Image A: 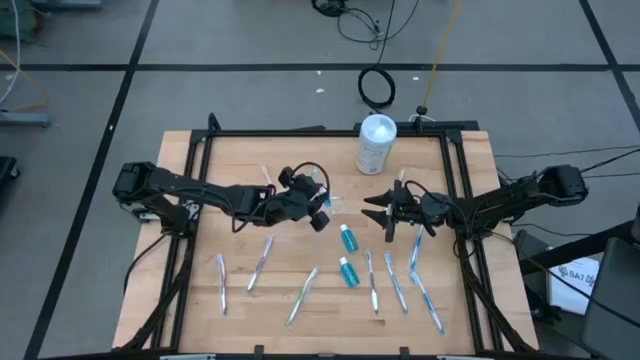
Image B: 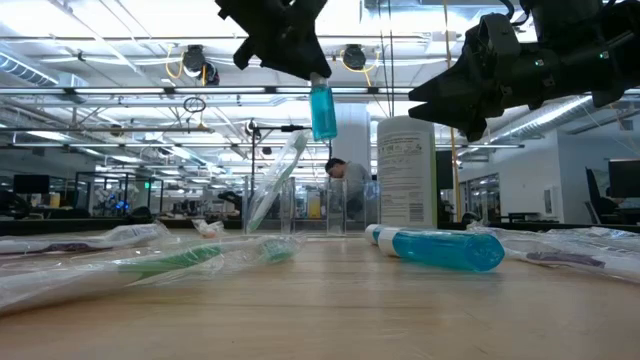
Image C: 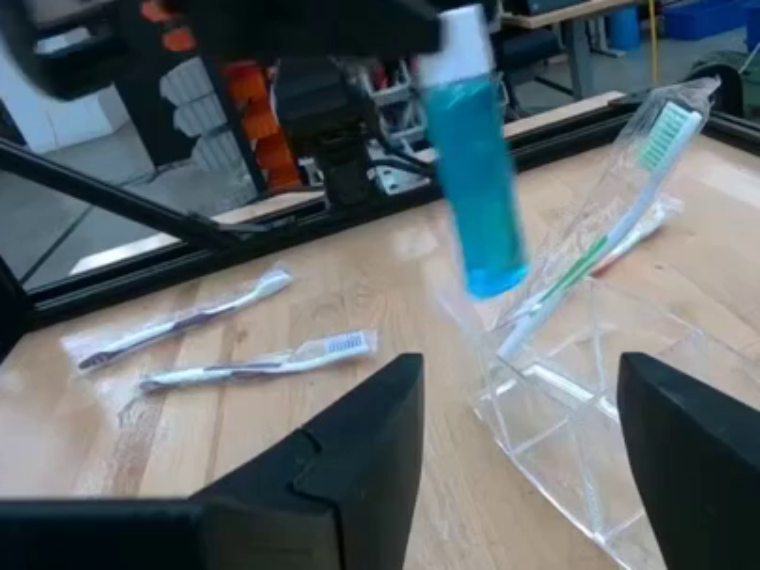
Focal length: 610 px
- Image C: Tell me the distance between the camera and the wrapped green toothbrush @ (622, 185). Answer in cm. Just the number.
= 27
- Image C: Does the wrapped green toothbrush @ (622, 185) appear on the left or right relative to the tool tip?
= right
